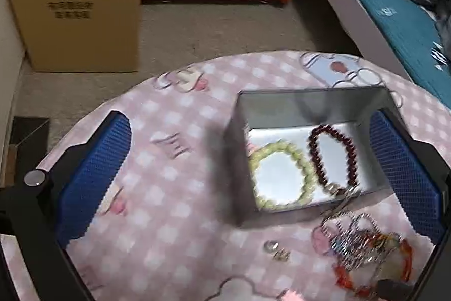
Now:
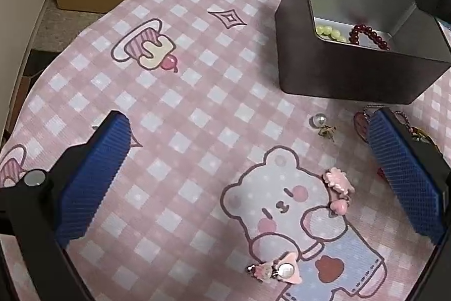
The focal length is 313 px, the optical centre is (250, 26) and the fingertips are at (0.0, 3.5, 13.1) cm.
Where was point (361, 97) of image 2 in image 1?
[319, 213]
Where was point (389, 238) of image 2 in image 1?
out of view
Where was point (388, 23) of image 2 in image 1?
[352, 113]
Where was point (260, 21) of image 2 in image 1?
[206, 144]
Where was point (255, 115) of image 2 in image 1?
[207, 251]
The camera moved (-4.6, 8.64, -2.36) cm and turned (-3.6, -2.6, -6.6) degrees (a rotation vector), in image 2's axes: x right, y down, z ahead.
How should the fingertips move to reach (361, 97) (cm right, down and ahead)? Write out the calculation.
In image 1: (319, 213)
Lens distortion: too large to triangulate
Depth ~ 25.2 cm
Right of the camera ~ 9.6 cm
Down from the camera ~ 6.1 cm
Offset = (right, down, depth) - fingertips = (9.6, 6.1, 25.2) - (0.0, 3.5, 13.1) = (9.6, 2.6, 12.1) cm
Would closing now pinch that exact spot? no
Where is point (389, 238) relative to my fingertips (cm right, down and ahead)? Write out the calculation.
In image 1: out of view, so can't triangulate
Depth ~ 17.6 cm
Right of the camera ~ 10.4 cm
Down from the camera ~ 15.8 cm
Offset = (right, down, depth) - fingertips = (10.4, 15.8, 17.6) - (0.0, 3.5, 13.1) = (10.4, 12.3, 4.5) cm
Would closing now pinch that exact spot? no
